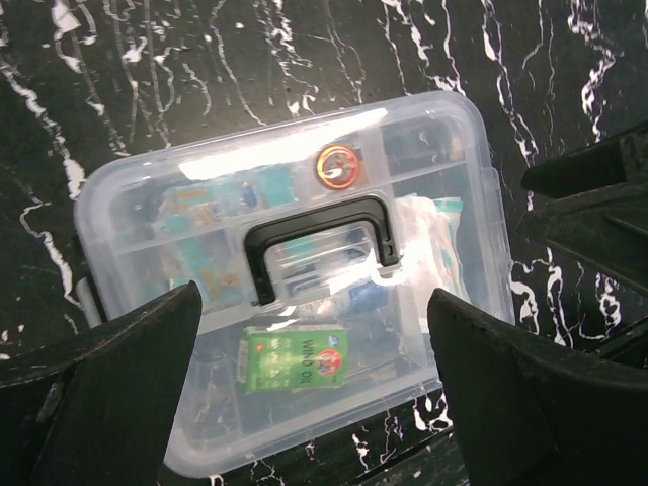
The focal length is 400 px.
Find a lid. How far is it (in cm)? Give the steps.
Pixel: (318, 228)
Edges: (263, 127), (361, 418)
Apparent span = sqrt((361 - 263)^2 + (418 - 127)^2) = 307 px
Actual span ≈ 16.7 cm
Depth = focal length * actual span / apparent span = 400 * 16.7 / 307 = 21.8 cm
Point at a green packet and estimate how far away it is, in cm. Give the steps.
Pixel: (300, 356)
Edges: (238, 359), (347, 355)
Apparent span = sqrt((347 - 238)^2 + (359 - 355)^2) = 109 px
Actual span ≈ 6.0 cm
Depth = focal length * actual span / apparent span = 400 * 6.0 / 109 = 22.0 cm
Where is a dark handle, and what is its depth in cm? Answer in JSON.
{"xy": [368, 208], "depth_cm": 20.8}
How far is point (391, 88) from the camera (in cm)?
34.3
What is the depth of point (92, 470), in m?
0.080
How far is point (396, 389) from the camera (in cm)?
23.1
